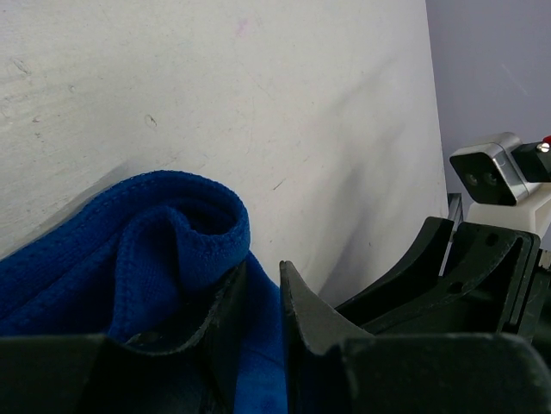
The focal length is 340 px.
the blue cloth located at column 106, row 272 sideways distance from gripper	Left: 4.9 cm.
